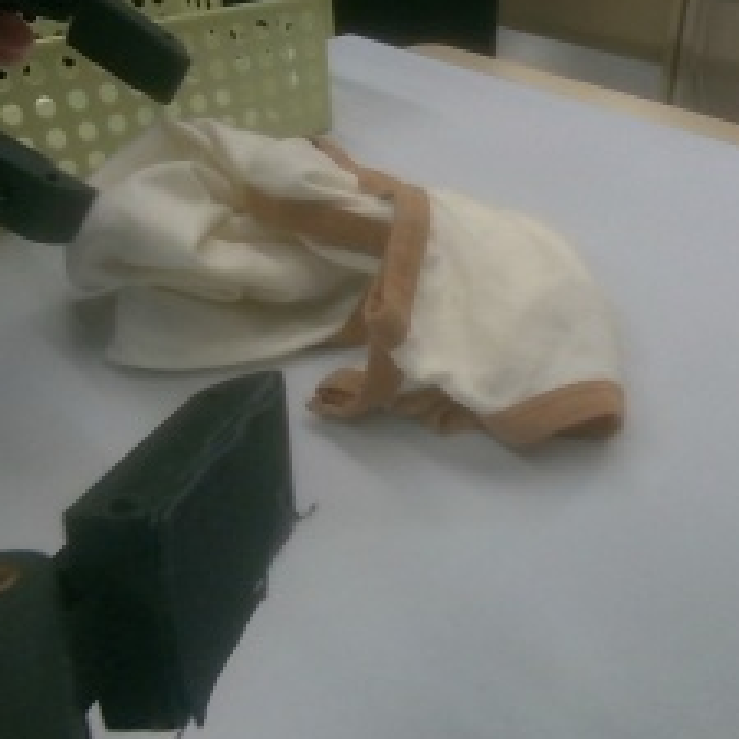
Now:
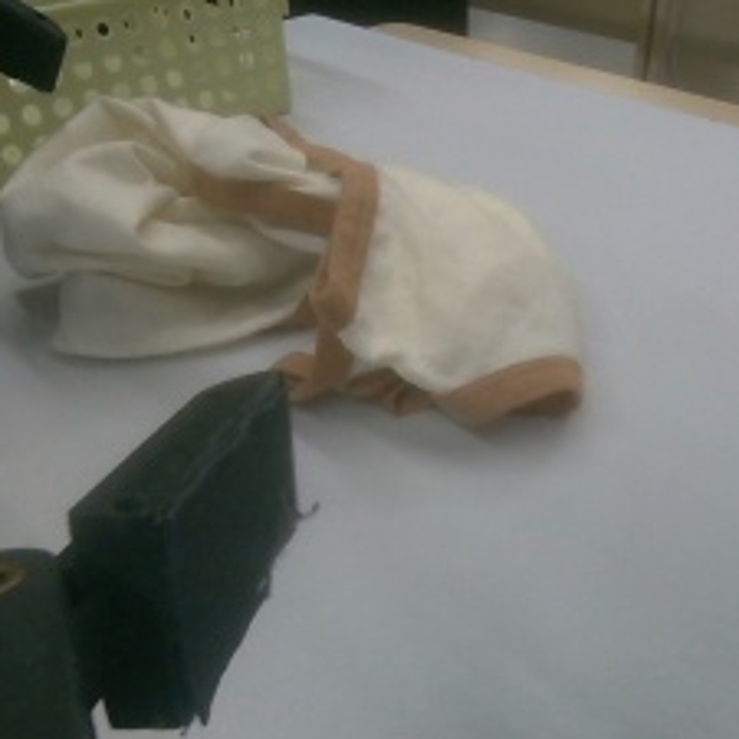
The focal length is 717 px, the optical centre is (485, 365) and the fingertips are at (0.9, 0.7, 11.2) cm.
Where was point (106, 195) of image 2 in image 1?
[168, 212]
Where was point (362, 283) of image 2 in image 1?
[414, 303]
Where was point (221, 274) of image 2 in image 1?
[272, 290]
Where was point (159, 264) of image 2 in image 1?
[213, 280]
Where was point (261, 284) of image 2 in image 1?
[309, 301]
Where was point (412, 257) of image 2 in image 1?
[461, 280]
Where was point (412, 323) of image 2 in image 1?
[460, 344]
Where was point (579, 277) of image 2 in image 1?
[617, 301]
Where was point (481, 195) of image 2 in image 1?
[524, 220]
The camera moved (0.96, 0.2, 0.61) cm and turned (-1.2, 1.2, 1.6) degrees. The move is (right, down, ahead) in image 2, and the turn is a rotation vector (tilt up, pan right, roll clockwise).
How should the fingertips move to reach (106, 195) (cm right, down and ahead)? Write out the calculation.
Match in image 1: (168, 212)
Lens distortion: small
Corrected for the turn = (168, 212) rotated by (1.2, -1.2, -1.6) degrees = (144, 204)
Shift in x = 144 - 106 = 38 px
Pixels from centre = 144 - 485 = -341 px
Depth = (focal length * move right - pixels from centre * move ahead) / shift = (717 * 0.96 - (-341) * 0.61) / 38 = (688.32 - (-208.01)) / 38 = 896.33 / 38 = 23.6 cm
Right of the camera = (x - centre x) * depth / focal length = (106 - 485) * 23.6 / 717 = -12.5 cm
Down from the camera = (y - centre y) * depth / focal length = (195 - 365) * 23.6 / 717 = -5.6 cm
From the fingertips = (right, down, depth) - fingertips = (-12.5, -5.6, 23.6) - (0.9, 0.7, 11.2) = (-13.4, -6.3, 12.4) cm
Between the fingers? no
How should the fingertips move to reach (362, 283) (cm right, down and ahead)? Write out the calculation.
Match in image 1: (414, 303)
Lens distortion: small
Corrected for the turn = (414, 303) rotated by (1.2, -1.2, -1.6) degrees = (397, 290)
Shift in x = 397 - 362 = 35 px
Pixels from centre = 397 - 485 = -88 px
Depth = (focal length * move right - pixels from centre * move ahead) / shift = (717 * 0.96 - (-88) * 0.61) / 35 = (688.32 - (-53.68)) / 35 = 742 / 35 = 21.2 cm
Right of the camera = (x - centre x) * depth / focal length = (362 - 485) * 21.2 / 717 = -3.6 cm
Down from the camera = (y - centre y) * depth / focal length = (283 - 365) * 21.2 / 717 = -2.4 cm
From the fingertips = (right, down, depth) - fingertips = (-3.6, -2.4, 21.2) - (0.9, 0.7, 11.2) = (-4.5, -3.1, 10.0) cm
Between the fingers? no
